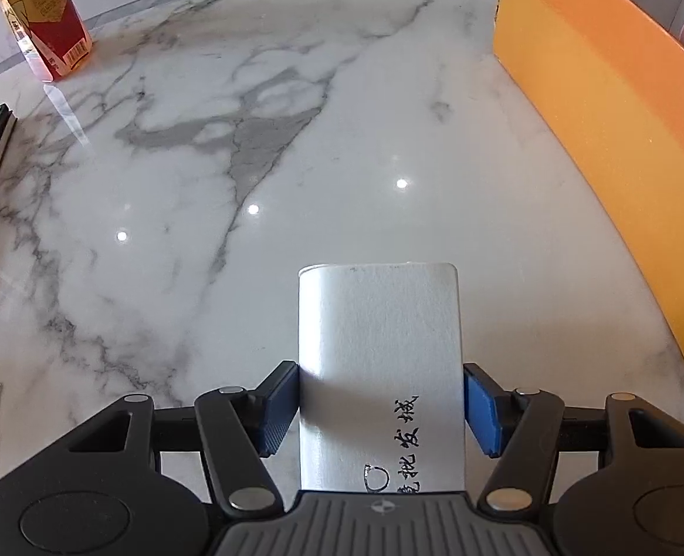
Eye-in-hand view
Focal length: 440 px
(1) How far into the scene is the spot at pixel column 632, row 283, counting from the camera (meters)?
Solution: 0.199 m
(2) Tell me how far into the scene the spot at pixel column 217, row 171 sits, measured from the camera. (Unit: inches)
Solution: 10.3 in
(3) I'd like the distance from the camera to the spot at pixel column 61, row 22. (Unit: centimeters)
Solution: 31.3 cm
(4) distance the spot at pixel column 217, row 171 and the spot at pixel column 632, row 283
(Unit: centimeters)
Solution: 25.4 cm
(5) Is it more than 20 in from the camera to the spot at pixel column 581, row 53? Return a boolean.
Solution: False
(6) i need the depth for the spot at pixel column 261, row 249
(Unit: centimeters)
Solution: 23.1 cm
